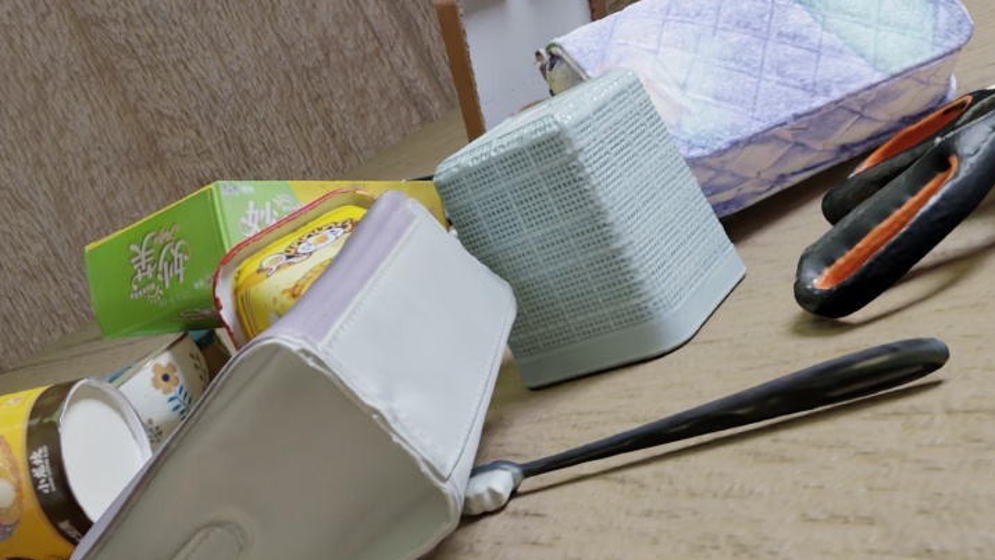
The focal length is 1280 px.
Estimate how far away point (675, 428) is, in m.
0.418
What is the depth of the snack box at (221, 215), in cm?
88.9
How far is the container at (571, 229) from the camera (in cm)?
57.8
